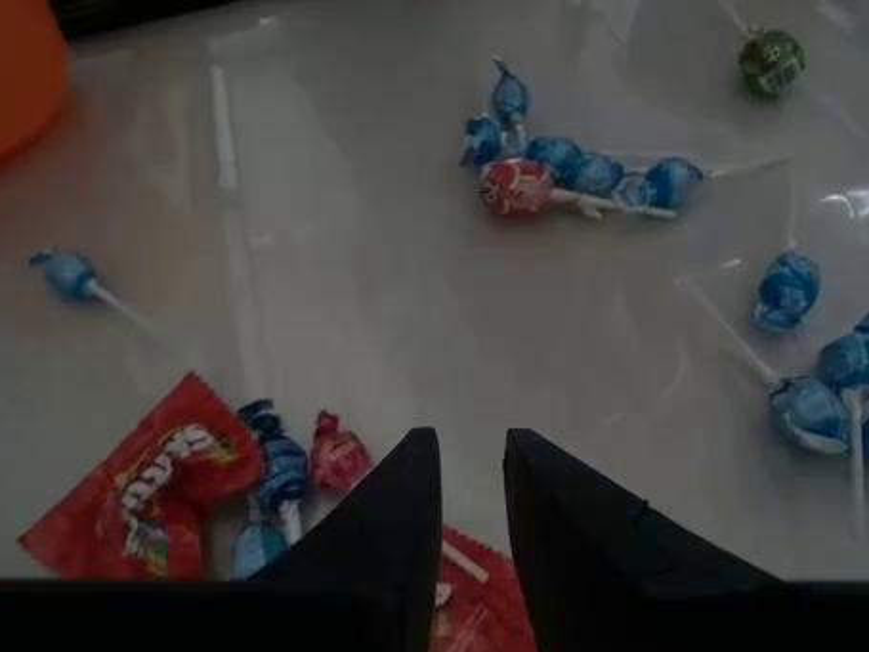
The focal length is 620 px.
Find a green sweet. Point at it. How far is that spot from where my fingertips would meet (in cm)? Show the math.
Where the fingertips would meet: pixel (477, 453), depth: about 10.9 cm
Green sweet: pixel (770, 56), depth: about 30.6 cm
Forward = object depth - fingertip depth = 30.6 - 10.9 = 19.7 cm
Right of the fingertips: about 16.5 cm
Down from the fingertips: about -16.3 cm
Distance = sqrt(forward^2 + right^2 + down^2) = sqrt(19.7^2 + 16.5^2 + (-16.3)^2) = 30.4 cm
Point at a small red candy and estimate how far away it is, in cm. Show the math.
Position in the image: (516, 182)
Opposite edges: (480, 187), (551, 187)
Apparent size = 551 - 480 = 71 px
Physical size: about 3.1 cm
Distance = focal length * physical size / apparent size = 620 * 3.1 / 71 = 27.1 cm
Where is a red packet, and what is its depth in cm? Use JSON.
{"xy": [117, 532], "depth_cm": 20.2}
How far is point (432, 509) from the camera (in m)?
0.078
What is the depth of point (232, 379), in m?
0.254
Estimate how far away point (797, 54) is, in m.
0.305
